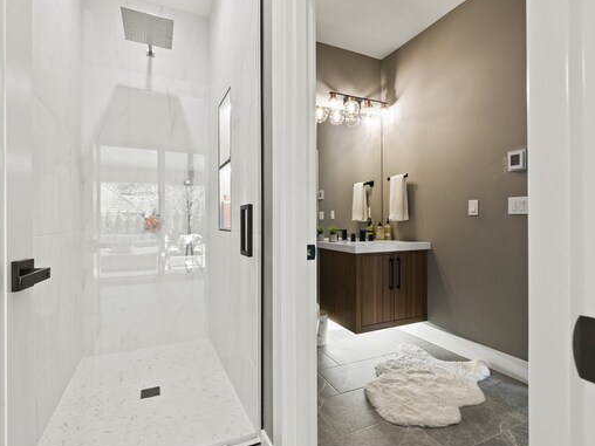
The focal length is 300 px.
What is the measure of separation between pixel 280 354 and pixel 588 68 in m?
1.06

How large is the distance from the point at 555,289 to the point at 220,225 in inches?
73.4

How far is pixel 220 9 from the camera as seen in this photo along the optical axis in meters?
1.98

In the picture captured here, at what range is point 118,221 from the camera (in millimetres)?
2108

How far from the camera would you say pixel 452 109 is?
8.32 ft

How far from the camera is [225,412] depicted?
1502 mm

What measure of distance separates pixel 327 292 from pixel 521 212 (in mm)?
1616

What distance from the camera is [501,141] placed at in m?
2.20

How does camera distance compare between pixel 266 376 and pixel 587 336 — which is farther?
pixel 266 376

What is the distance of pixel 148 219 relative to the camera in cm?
218

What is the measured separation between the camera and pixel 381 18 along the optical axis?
106 inches

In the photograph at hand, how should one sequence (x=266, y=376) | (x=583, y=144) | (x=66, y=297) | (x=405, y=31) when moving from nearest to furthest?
(x=583, y=144) < (x=266, y=376) < (x=66, y=297) < (x=405, y=31)

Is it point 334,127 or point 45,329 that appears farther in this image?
point 334,127

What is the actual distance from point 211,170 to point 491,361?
8.12 feet

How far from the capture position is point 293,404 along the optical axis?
1.05 metres

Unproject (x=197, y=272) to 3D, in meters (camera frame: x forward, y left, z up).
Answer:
(2.31, 0.78, -0.38)

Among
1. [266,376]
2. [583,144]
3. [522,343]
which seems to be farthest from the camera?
[522,343]

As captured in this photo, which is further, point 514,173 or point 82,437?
point 514,173

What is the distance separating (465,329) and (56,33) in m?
3.28

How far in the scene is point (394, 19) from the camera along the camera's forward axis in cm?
269

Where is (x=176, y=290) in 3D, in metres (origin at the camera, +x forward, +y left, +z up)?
(2.25, 0.93, -0.52)

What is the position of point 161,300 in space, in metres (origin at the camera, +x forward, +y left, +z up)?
(2.22, 1.03, -0.58)

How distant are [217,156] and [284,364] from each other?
157cm
